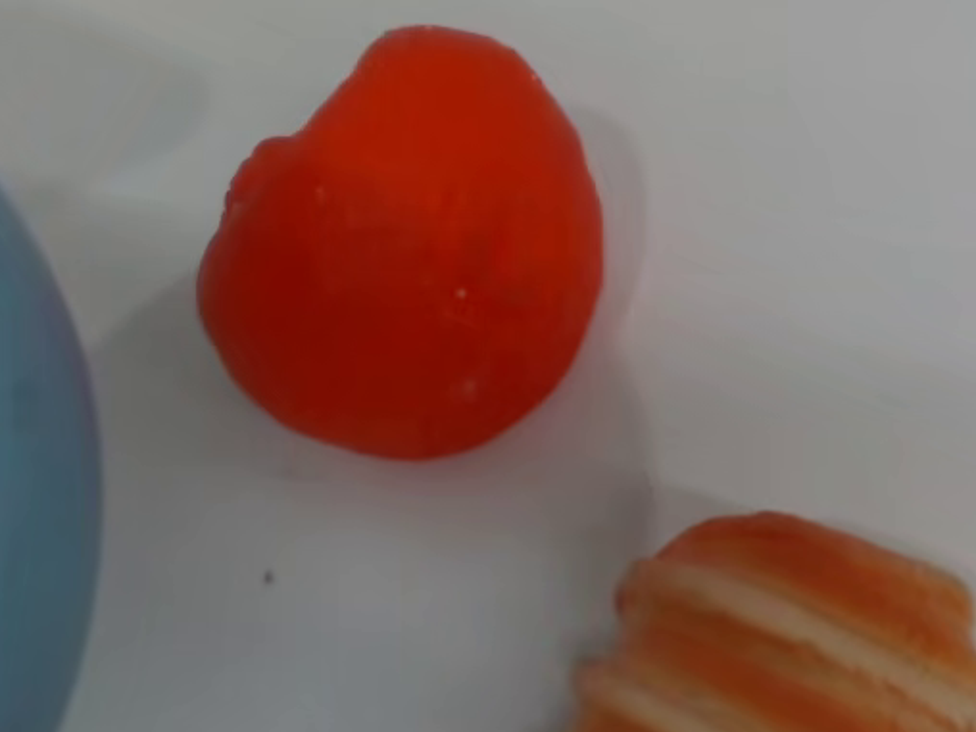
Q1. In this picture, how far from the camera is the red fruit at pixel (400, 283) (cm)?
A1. That's 21.2 centimeters.

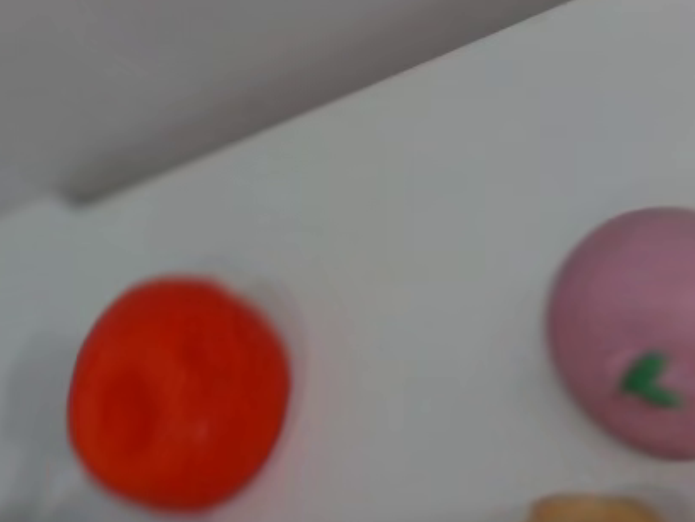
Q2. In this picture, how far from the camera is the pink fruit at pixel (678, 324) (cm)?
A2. That's 25.5 centimeters.

